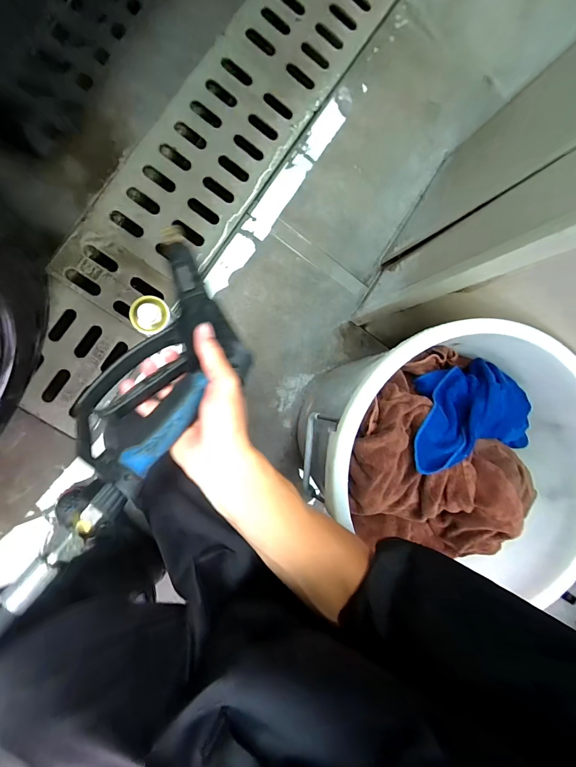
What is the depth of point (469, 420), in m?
0.482
